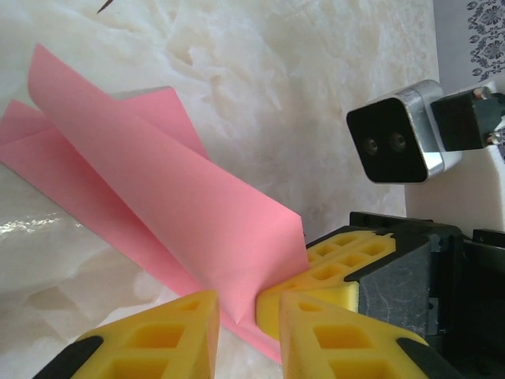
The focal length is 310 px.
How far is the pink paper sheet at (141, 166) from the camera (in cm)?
10.6
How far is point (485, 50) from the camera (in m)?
0.551
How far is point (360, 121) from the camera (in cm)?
14.2
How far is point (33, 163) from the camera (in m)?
0.102
